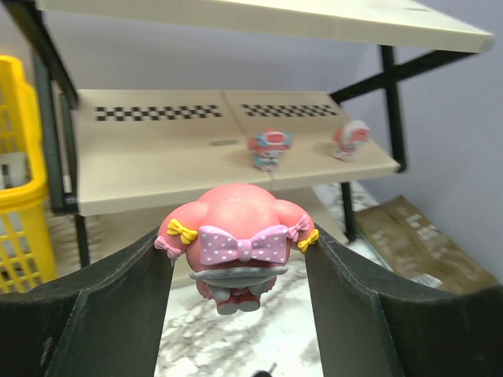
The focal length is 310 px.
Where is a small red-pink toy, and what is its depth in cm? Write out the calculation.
Position in the image: (354, 133)
Opposite edges: (334, 157), (363, 122)
Size in pixels = √((363 − 334)² + (157 − 122)²) = 45 px
True size ≈ 6.6 cm
Distance = focal length × true size / size in pixels = 310 × 6.6 / 45 = 45.5 cm
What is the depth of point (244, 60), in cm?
66.0
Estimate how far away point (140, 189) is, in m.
0.35
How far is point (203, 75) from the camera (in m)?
0.64
